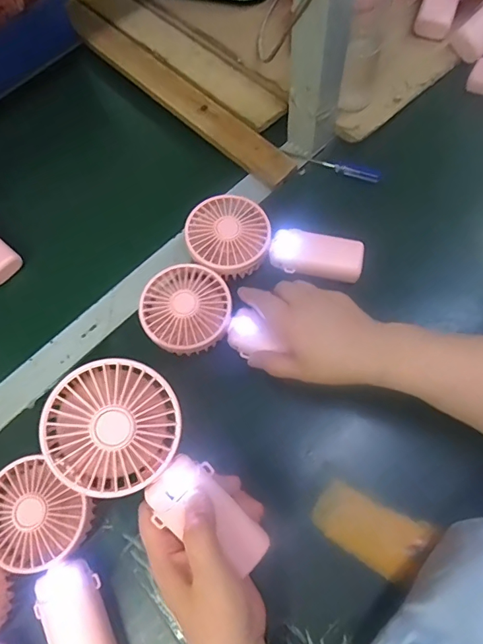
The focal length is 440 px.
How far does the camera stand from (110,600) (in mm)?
371

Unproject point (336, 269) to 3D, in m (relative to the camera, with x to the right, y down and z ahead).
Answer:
(0.096, -0.053, 0.450)

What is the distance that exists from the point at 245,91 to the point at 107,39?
8.28 inches

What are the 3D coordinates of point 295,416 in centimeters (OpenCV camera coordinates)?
(5.1, 8.8, 41.4)

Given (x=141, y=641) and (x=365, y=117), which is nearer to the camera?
(x=141, y=641)

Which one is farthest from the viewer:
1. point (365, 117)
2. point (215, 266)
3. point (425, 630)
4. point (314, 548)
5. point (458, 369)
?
point (365, 117)

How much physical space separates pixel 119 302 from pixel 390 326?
0.280 meters

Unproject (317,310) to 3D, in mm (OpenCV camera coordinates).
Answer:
(66, -10, 390)

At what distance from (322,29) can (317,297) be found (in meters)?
0.240

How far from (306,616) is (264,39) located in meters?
0.644

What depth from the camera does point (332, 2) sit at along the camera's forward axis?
376mm

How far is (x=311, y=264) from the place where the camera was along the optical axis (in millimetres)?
454

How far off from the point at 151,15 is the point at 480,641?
0.770 m

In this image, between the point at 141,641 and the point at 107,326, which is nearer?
the point at 141,641

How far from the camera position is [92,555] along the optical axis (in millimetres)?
381

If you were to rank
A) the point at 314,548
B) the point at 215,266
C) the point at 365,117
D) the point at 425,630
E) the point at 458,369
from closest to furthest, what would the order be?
the point at 425,630 → the point at 458,369 → the point at 314,548 → the point at 215,266 → the point at 365,117

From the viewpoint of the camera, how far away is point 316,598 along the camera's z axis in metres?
0.363

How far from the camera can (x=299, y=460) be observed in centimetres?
40.2

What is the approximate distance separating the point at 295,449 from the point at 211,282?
0.599ft

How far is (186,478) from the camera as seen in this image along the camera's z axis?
1.010 feet

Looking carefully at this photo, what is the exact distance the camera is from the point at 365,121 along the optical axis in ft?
1.693

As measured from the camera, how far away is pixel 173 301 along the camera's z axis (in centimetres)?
42.3

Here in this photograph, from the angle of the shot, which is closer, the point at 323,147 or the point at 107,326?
the point at 107,326
